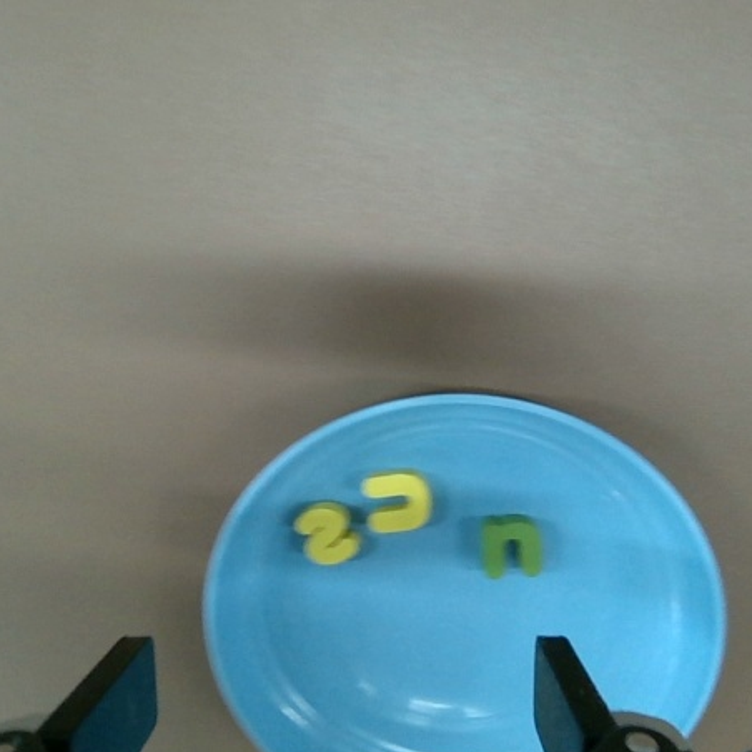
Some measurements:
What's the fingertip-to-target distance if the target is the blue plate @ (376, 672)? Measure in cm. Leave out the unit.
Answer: 11.9
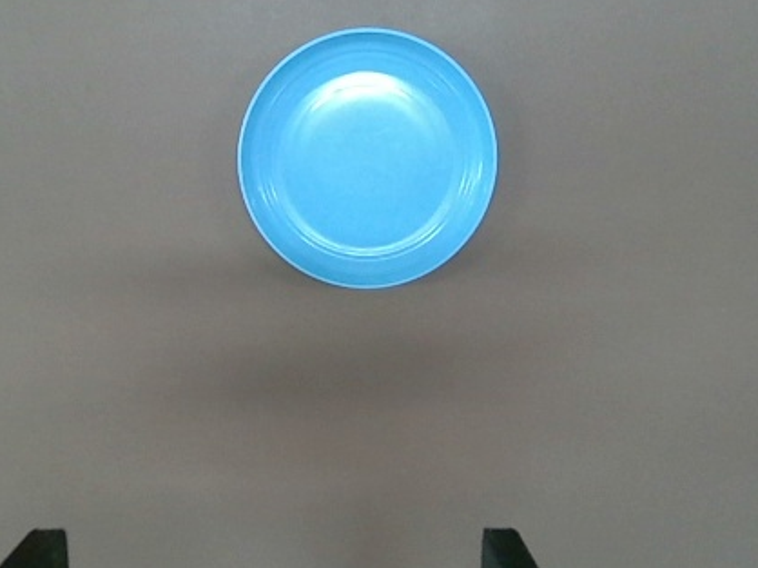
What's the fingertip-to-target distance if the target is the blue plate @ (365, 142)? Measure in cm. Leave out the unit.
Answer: 42.3
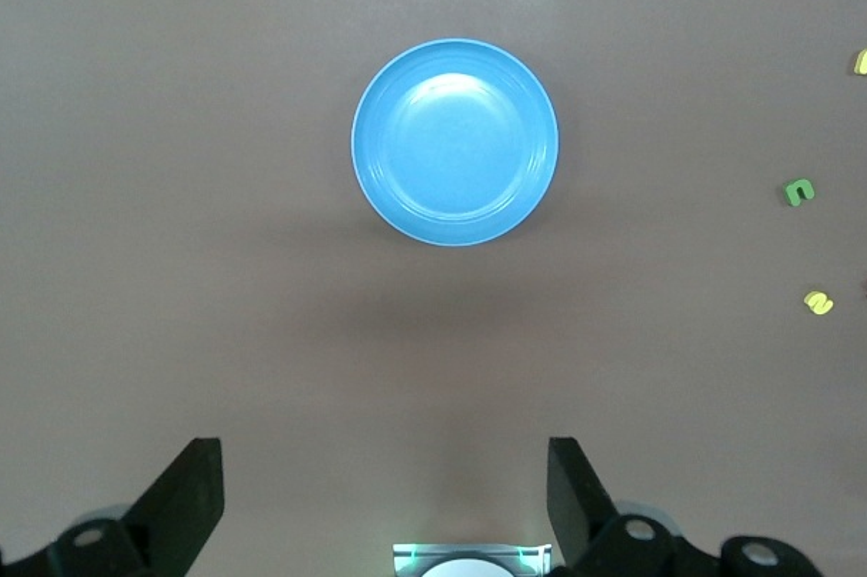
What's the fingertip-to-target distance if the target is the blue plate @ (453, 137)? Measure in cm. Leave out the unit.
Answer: 41.6
